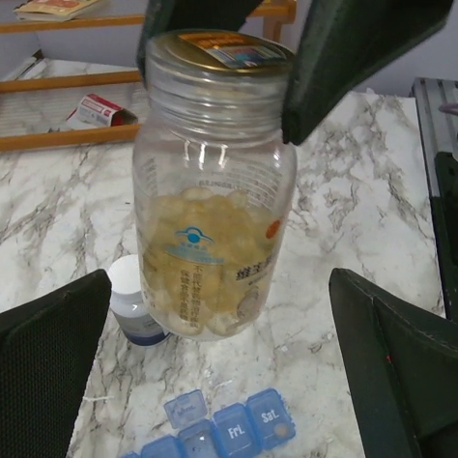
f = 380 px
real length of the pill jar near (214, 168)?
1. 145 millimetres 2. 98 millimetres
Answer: 2.
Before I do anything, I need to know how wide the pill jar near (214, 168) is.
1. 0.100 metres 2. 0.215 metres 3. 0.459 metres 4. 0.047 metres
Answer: 4.
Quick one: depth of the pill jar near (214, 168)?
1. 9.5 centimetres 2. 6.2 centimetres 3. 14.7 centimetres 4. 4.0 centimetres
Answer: 1.
